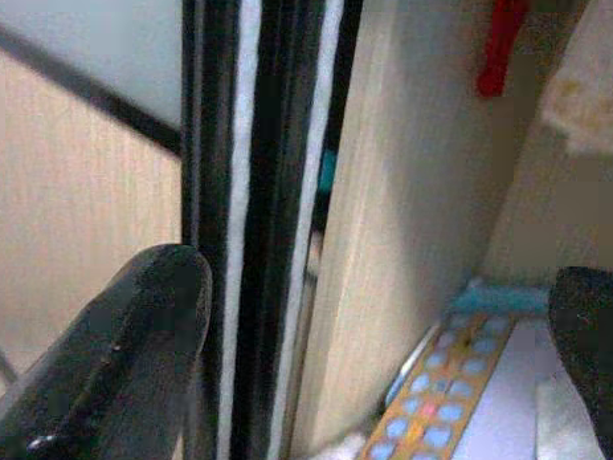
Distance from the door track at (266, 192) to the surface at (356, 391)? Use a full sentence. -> Taking depth into account, the surface at (356, 391) and the door track at (266, 192) are 38.6 cm apart.
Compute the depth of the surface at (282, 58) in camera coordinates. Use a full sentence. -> The camera depth at the surface at (282, 58) is 28.4 cm.
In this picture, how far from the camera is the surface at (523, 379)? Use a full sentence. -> The image puts the surface at (523, 379) at a depth of 61.3 cm.
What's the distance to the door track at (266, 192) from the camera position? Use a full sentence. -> The distance between the camera and the door track at (266, 192) comes out to 32.9 cm.
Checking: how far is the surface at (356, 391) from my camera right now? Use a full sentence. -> From where the picture was taken, the surface at (356, 391) is about 63.8 cm away.
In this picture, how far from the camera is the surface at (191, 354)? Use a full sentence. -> From the look of it, the surface at (191, 354) is 9.1 cm from the camera.
